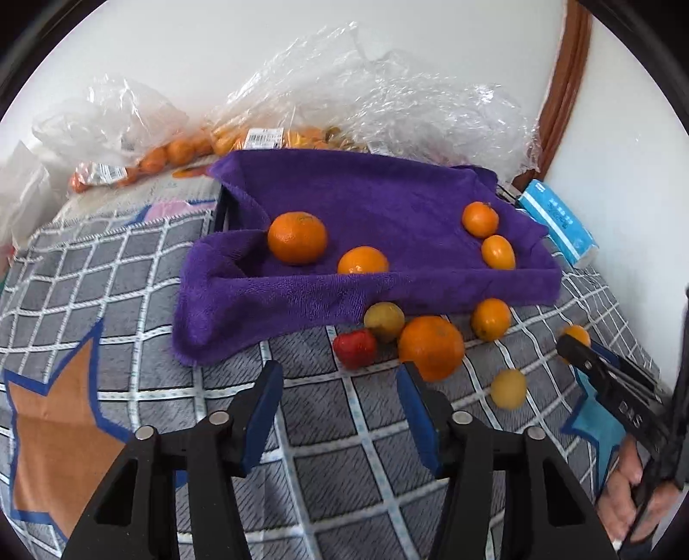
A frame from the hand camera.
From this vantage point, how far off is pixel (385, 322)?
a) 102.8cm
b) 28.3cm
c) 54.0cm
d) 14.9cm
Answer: d
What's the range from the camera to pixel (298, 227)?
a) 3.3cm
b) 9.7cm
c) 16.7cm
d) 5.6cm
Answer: c
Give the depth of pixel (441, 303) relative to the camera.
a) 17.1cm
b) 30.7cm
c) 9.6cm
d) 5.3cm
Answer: a
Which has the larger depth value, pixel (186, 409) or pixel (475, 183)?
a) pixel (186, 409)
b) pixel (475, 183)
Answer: b
